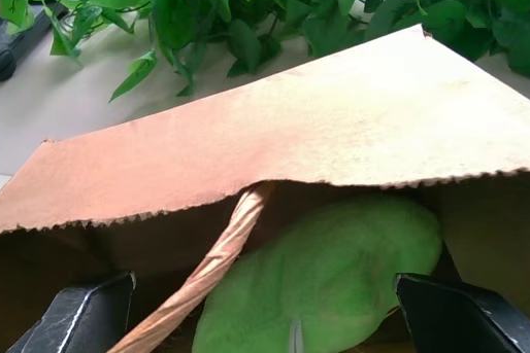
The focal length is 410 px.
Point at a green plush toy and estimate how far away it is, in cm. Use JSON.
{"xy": [322, 283], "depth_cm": 13.2}
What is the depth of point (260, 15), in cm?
34.2
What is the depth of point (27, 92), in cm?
48.3
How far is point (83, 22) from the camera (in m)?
0.46
